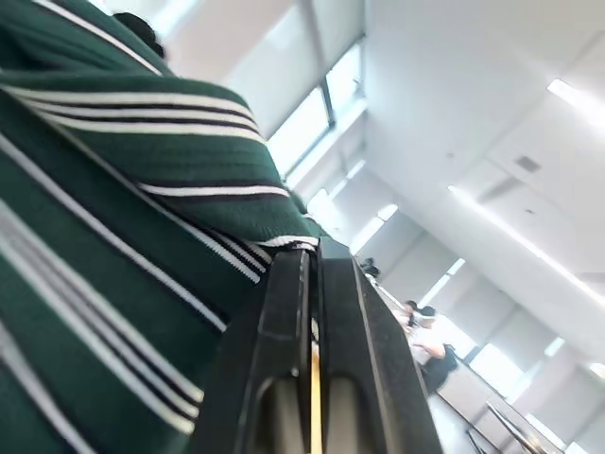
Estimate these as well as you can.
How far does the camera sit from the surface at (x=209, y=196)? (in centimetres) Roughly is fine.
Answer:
9 centimetres
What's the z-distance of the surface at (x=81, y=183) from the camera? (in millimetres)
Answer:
92 millimetres
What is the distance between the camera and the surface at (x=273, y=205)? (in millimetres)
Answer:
90 millimetres
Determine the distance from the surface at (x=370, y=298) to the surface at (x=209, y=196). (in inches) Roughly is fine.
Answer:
2 inches
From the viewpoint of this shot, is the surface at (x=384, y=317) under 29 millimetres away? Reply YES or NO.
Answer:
NO
